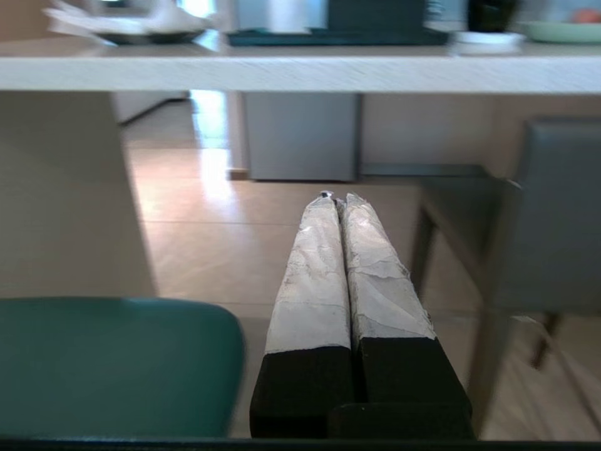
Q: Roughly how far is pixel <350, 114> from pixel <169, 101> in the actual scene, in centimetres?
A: 306.3 cm.
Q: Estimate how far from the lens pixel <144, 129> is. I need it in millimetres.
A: 3613 mm.
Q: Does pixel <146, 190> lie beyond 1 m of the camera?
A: Yes.
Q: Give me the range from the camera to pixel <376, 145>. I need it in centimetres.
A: 243.8 cm.
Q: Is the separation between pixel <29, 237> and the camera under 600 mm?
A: No.
